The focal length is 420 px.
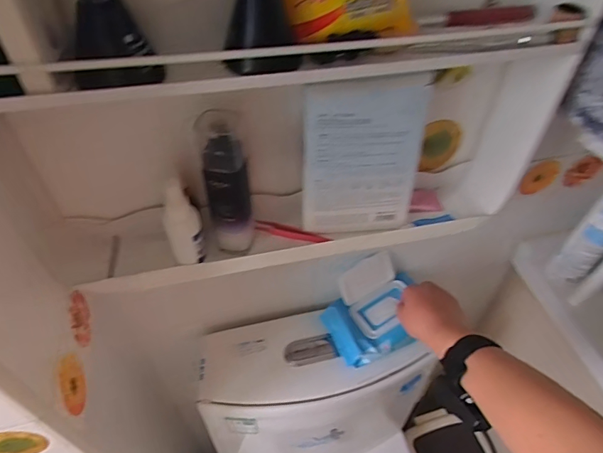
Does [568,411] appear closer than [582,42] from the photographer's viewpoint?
Yes

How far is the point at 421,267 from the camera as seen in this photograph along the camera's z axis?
0.934 meters

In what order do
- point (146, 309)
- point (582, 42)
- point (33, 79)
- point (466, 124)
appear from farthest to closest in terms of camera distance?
1. point (146, 309)
2. point (466, 124)
3. point (582, 42)
4. point (33, 79)

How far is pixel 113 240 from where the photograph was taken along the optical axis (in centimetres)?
49.1

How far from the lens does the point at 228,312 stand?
80.7 cm

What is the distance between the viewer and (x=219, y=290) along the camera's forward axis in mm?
804

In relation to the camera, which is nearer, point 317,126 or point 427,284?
point 317,126

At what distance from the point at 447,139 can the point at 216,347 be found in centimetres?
44.2

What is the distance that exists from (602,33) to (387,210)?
9.97 inches

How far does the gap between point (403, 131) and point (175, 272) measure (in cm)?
28.9

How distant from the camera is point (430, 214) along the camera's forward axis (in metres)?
0.531

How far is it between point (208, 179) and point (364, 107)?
0.548 feet

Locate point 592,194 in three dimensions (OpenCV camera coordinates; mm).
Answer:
(423, -46, 610)

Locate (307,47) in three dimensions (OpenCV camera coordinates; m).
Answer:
(0.005, -0.142, 0.342)

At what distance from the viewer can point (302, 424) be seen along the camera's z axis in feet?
2.781

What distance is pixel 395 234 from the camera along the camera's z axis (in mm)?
498

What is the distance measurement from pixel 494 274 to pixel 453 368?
41.5cm

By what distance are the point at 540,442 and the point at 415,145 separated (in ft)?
0.960

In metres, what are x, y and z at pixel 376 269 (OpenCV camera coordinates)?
(0.117, 0.068, 0.655)

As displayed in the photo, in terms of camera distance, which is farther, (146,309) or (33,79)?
(146,309)

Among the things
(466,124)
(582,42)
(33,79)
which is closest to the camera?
(33,79)

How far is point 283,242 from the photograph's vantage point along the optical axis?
0.500 m

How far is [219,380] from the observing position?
24.57 inches
